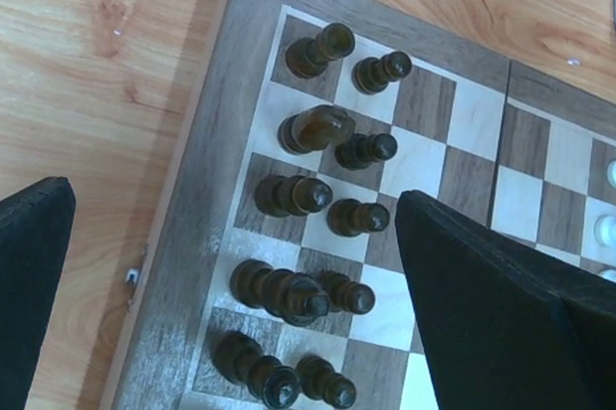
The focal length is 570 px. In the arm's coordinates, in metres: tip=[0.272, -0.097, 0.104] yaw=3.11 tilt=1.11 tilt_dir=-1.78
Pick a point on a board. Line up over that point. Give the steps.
Board: at (509, 138)
Going straight down, the gripper lands at: (167, 211)
Error right in the picture ≈ 0.163 m
Error up in the picture ≈ 0.040 m
Picture right, in the arm's axes = (cos(yaw), sin(yaw)) = (cos(3.11), sin(3.11)) = (-1.000, 0.032)
Picture up, in the arm's axes = (-sin(yaw), cos(yaw)) = (-0.032, -1.000)
Move = error right × picture right + error up × picture up = 0.163 × (-1.000, 0.032) + 0.040 × (-0.032, -1.000) = (-0.164, -0.035) m
Goal = tip + move = (0.272, -0.097) + (-0.164, -0.035) = (0.108, -0.132) m
Length of the move = √((-0.164)² + (-0.035)²) = 0.168 m
Lined up before moving (within 0.02 m)? 0.168 ≥ 0.02, so no
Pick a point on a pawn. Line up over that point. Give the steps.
Pawn: at (322, 49)
Going straight down, the gripper lands at: (167, 211)
Error right in the picture ≈ 0.049 m
Error up in the picture ≈ 0.061 m
Picture right, in the arm's axes = (cos(yaw), sin(yaw)) = (cos(3.11), sin(3.11)) = (-1.000, 0.032)
Picture up, in the arm's axes = (-sin(yaw), cos(yaw)) = (-0.032, -1.000)
Move = error right × picture right + error up × picture up = 0.049 × (-1.000, 0.032) + 0.061 × (-0.032, -1.000) = (-0.051, -0.059) m
Goal = tip + move = (0.272, -0.097) + (-0.051, -0.059) = (0.221, -0.156) m
Length of the move = √((-0.051)² + (-0.059)²) = 0.078 m
Lined up before moving (within 0.02 m)? 0.078 ≥ 0.02, so no
